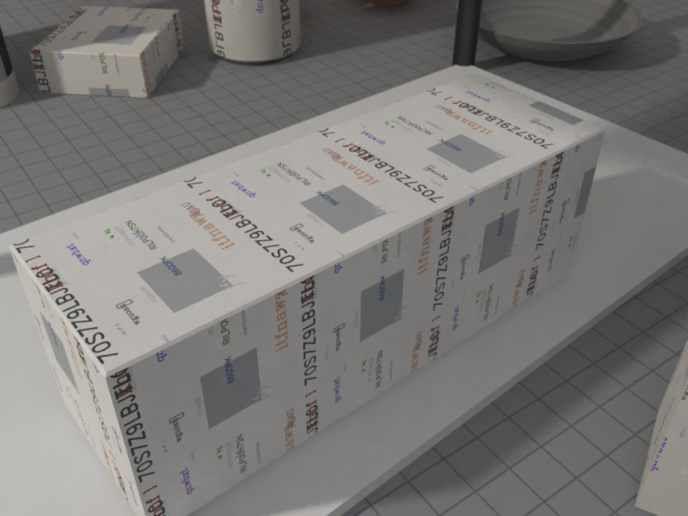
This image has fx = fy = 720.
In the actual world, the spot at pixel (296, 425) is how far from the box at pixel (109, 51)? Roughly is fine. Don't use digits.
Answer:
thirty-one centimetres
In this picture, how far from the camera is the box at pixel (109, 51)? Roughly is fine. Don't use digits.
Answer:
forty-five centimetres
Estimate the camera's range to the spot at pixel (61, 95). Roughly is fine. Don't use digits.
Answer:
forty-six centimetres
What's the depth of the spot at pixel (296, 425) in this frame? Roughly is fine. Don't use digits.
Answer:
twenty-three centimetres
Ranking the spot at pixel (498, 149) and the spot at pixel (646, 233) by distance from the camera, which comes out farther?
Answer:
the spot at pixel (646, 233)
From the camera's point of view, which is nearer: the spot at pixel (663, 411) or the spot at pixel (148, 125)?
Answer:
the spot at pixel (663, 411)
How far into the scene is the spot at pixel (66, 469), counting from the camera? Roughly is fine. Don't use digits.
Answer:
twenty-three centimetres
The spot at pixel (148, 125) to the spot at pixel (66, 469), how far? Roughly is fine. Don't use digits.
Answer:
twenty-five centimetres
